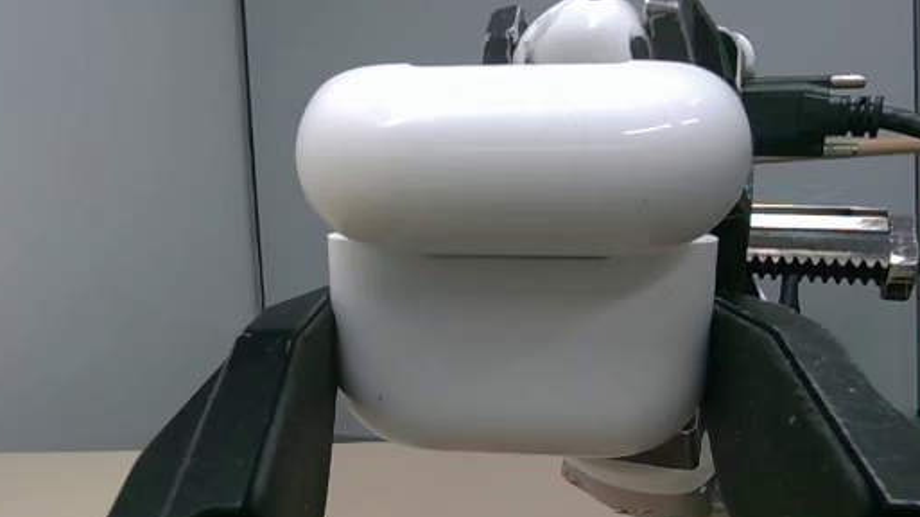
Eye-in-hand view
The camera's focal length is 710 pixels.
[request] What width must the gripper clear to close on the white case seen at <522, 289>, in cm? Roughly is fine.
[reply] About 5 cm across.
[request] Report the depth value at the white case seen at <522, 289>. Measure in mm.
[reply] Roughly 86 mm.
